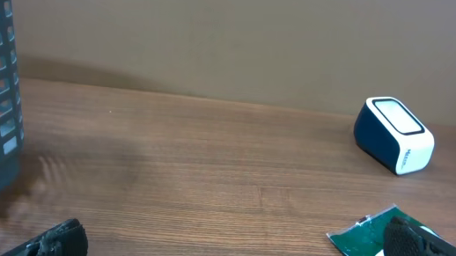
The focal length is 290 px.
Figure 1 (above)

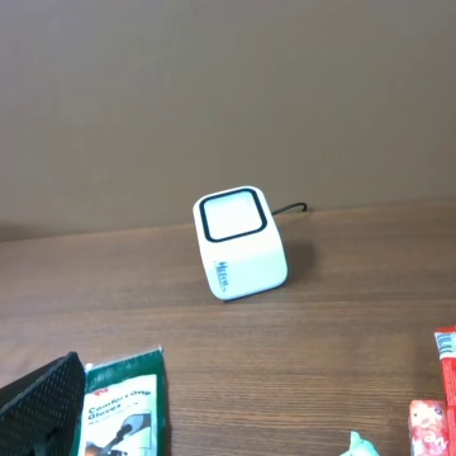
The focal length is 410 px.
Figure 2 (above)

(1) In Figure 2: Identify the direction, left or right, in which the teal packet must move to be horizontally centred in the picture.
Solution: right
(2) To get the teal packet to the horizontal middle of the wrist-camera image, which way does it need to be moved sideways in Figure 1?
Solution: left
